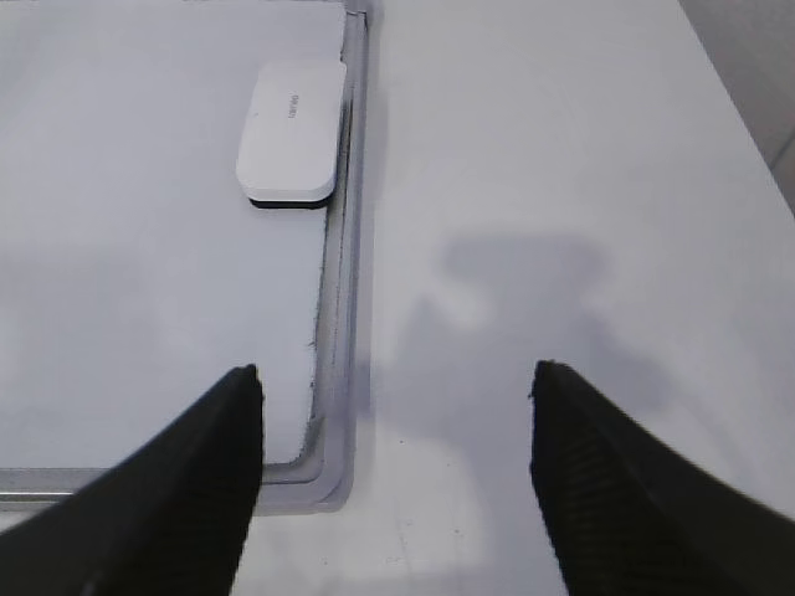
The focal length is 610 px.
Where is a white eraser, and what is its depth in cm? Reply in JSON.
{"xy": [291, 133], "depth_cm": 39.8}
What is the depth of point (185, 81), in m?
0.48
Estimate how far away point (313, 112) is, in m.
0.41
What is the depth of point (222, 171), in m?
0.42
